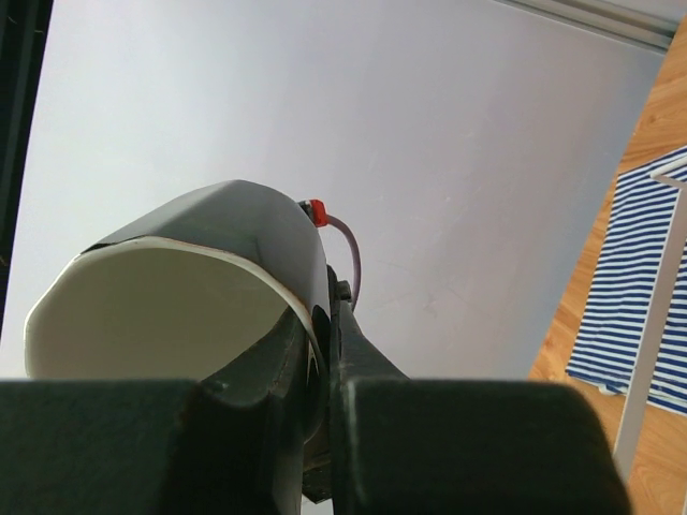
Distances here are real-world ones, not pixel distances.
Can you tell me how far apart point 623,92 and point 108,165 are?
0.855m

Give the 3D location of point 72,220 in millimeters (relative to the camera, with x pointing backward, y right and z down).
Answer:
(-750, -486, -62)

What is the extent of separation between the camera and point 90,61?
0.699 meters

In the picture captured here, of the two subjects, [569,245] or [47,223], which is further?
[47,223]

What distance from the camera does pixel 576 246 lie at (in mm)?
682

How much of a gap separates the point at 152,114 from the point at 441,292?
580 millimetres

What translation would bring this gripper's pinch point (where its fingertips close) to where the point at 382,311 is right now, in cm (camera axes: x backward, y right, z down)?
(-58.5, 8.1, 8.0)

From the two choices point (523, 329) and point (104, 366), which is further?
point (523, 329)

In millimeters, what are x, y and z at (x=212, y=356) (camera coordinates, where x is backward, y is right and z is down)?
(-156, -48, 38)

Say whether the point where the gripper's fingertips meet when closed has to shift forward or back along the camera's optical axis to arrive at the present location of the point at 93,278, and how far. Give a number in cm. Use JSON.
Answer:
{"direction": "back", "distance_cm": 3.0}

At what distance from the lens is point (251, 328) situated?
16.2 centimetres

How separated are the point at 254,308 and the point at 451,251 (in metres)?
0.588

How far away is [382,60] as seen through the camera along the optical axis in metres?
0.665

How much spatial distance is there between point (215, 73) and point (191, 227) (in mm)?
666

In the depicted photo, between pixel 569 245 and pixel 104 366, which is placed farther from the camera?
pixel 569 245

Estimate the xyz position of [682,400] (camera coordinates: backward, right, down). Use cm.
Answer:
(-37.3, 30.9, 13.2)

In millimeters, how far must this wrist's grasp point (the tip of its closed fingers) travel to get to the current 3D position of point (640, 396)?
282

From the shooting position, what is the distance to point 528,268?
697mm

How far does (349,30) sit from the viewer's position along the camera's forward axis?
0.661 meters

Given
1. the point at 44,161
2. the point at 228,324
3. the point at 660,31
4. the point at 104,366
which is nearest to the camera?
the point at 104,366

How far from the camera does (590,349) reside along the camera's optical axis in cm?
52.1

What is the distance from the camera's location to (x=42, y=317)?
112mm

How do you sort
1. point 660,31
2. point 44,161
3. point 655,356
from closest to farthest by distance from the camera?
point 655,356, point 660,31, point 44,161

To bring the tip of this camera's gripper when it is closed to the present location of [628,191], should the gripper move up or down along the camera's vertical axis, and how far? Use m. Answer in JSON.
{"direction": "up", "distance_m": 0.102}

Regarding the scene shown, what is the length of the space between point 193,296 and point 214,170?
1.996 ft

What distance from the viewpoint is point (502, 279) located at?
704mm

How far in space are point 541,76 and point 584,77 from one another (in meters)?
0.065
